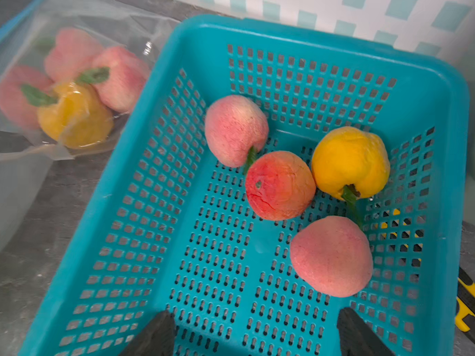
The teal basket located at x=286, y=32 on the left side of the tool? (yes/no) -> No
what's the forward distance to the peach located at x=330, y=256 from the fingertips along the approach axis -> ~4 inches
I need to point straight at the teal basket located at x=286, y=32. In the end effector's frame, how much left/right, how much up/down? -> 1 inch to the right, 5 inches up
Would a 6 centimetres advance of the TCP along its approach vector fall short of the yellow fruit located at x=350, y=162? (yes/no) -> Yes
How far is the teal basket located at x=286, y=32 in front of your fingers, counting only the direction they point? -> ~8 inches
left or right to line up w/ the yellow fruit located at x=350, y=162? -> Right
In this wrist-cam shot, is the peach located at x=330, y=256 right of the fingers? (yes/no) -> Yes
